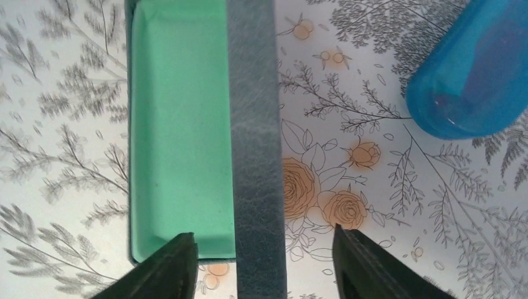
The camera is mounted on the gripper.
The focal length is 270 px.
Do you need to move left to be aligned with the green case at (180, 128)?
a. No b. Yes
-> b.
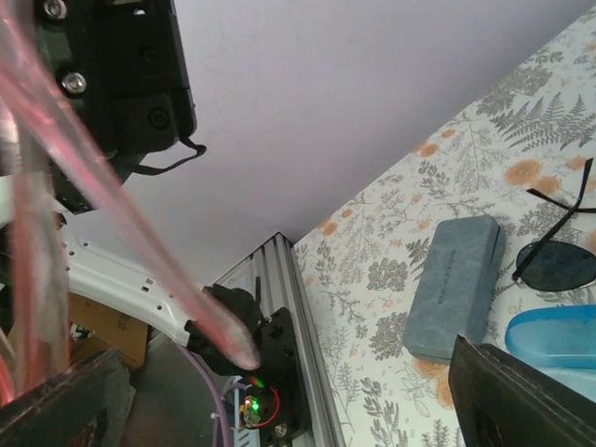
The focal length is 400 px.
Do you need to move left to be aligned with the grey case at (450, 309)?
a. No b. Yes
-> a.
